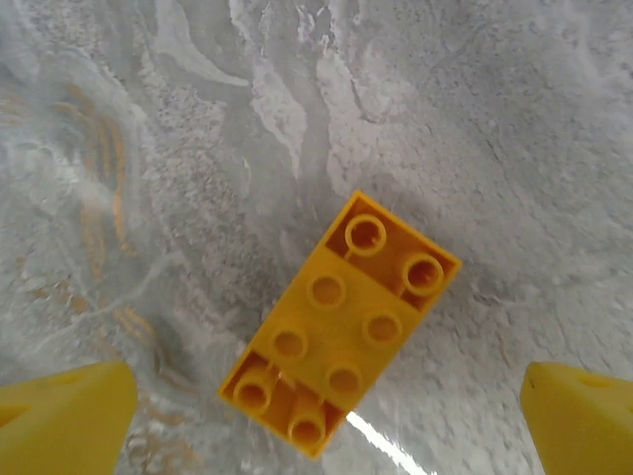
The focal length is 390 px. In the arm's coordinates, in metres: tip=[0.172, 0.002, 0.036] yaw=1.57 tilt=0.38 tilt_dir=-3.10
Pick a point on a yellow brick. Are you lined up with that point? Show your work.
Yellow brick: pixel (341, 321)
Where the gripper would land: (326, 380)
Gap right in the picture: about 0.004 m
Gap up in the picture: about 0.015 m
Picture right, in the arm's axes = (cos(yaw), sin(yaw)) = (cos(1.57), sin(1.57)) = (0.001, 1.000)
Picture up, in the arm's axes = (-sin(yaw), cos(yaw)) = (-1.000, 0.001)
Move = gap right * picture right + gap up * picture up = 0.004 * (0.001, 1.000) + 0.015 * (-1.000, 0.001) = (-0.015, 0.004) m
Target = tip + move = (0.172, 0.002) + (-0.015, 0.004) = (0.157, 0.006) m
Length of the move = sqrt((-0.015)^2 + 0.004^2) = 0.016 m
Lined up (within 0.02 m)? 0.016 < 0.02, so yes
